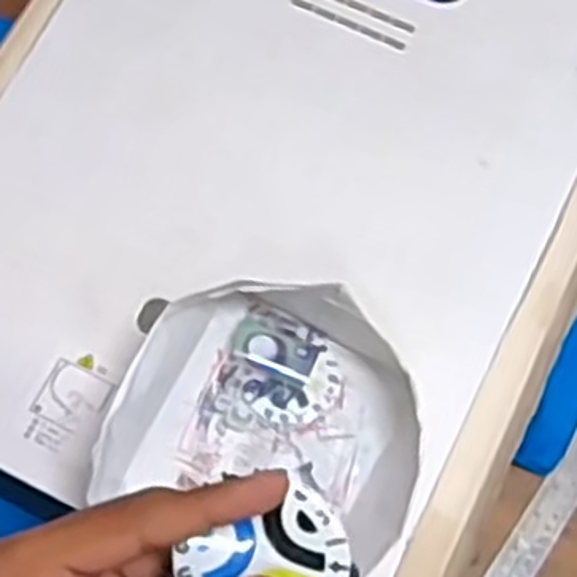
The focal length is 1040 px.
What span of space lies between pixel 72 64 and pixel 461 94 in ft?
0.838

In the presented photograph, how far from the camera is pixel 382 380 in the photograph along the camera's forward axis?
0.605 m

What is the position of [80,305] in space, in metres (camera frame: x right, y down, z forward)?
(-0.125, 0.010, 0.619)

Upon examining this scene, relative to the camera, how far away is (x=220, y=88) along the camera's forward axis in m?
0.682

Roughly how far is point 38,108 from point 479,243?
0.963ft

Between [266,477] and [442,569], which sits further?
[442,569]

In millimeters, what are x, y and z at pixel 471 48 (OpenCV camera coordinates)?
(119, -158, 701)

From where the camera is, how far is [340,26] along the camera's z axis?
701mm

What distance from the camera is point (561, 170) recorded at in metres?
0.672

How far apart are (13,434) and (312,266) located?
20.6 cm

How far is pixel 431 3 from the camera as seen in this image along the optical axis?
70.9cm

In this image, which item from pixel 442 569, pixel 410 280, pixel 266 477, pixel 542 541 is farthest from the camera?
pixel 542 541

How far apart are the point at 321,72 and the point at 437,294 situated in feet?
0.548

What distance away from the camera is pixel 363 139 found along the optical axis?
2.216ft

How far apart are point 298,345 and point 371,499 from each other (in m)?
0.095

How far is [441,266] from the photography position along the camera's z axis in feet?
2.128

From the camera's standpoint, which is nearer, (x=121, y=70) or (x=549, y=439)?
(x=121, y=70)

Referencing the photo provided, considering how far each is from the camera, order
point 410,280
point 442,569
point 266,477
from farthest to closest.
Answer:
point 410,280
point 442,569
point 266,477

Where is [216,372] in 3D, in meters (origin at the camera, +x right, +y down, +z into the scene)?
(-0.041, 0.048, 0.596)

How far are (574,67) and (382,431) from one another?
27.8cm

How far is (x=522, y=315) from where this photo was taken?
24.98 inches

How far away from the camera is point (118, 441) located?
549 mm
